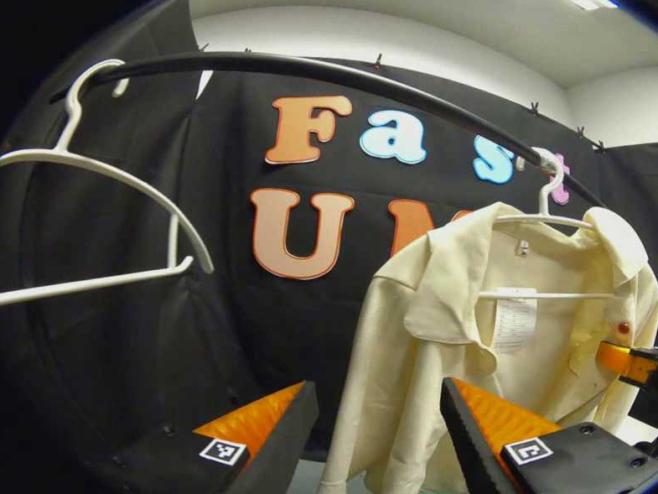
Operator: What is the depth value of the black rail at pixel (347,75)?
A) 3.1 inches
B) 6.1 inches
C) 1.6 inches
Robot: B)
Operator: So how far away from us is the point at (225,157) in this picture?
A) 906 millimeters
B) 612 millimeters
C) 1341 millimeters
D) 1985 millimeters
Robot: A)
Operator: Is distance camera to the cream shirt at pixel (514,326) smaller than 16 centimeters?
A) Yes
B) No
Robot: B)
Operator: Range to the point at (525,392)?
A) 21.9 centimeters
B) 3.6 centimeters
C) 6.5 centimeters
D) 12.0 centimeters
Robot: A)
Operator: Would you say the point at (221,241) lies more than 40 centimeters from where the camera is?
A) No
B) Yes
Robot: B)
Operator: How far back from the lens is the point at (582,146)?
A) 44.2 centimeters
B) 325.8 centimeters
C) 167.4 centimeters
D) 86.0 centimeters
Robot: D)
